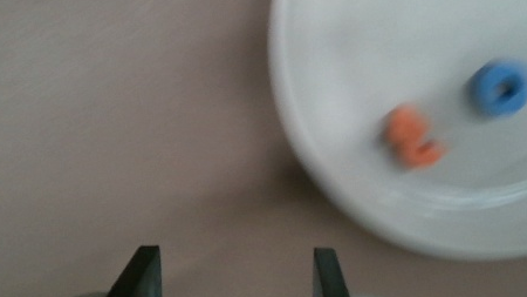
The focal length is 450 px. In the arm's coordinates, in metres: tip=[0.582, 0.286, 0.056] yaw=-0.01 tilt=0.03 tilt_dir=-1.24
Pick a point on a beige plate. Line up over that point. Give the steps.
Beige plate: pixel (323, 175)
Where the gripper would land: (244, 208)
Gap right in the picture ≈ 0.036 m
Gap up in the picture ≈ 0.025 m
Picture right, in the arm's axes = (cos(yaw), sin(yaw)) = (cos(-0.01), sin(-0.01)) = (1.000, -0.010)
Picture up, in the arm's axes = (-sin(yaw), cos(yaw)) = (0.010, 1.000)
Move = gap right * picture right + gap up * picture up = 0.036 * (1.000, -0.010) + 0.025 * (0.010, 1.000) = (0.036, 0.025) m
New position = tip + move = (0.582, 0.286) + (0.036, 0.025) = (0.618, 0.311) m
Length of the move = sqrt(0.036^2 + 0.025^2) = 0.044 m
Lined up before the move (within 0.02 m)? 0.044 >= 0.02, so no
